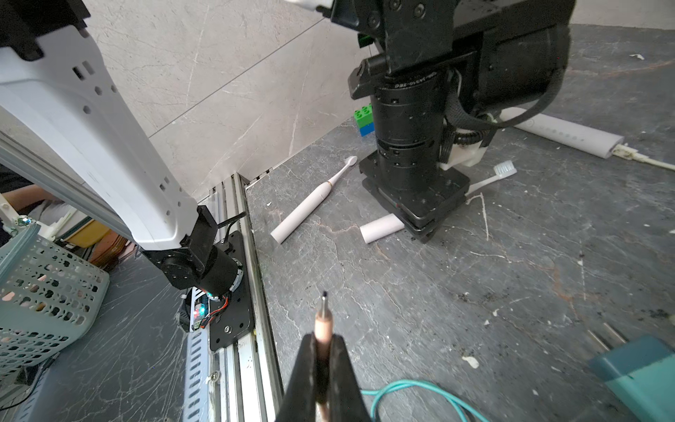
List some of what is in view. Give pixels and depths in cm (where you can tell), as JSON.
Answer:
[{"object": "toothbrush", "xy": [381, 228], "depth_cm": 32.4}, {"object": "pink charging plug", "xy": [323, 314]}]

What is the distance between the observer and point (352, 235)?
36.1cm

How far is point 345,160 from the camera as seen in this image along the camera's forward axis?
1.551 feet

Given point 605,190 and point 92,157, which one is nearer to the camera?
point 92,157

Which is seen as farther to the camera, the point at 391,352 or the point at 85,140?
the point at 391,352

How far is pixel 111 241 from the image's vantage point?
1.962 feet

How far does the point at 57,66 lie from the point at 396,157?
254 millimetres

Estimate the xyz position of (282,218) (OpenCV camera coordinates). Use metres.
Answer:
(-0.082, 0.012, 0.451)

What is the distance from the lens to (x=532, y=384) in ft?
0.647

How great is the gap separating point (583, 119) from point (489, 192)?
6.28 inches

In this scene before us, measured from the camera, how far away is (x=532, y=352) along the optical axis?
0.683 ft

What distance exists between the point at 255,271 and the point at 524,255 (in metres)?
0.370

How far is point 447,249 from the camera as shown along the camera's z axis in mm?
290

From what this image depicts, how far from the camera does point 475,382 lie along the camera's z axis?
0.212m

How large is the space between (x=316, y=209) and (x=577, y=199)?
1.115 feet

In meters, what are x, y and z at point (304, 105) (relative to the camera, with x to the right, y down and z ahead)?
(-0.051, -0.247, 0.592)

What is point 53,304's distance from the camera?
1.434ft

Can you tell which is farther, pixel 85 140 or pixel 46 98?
pixel 85 140
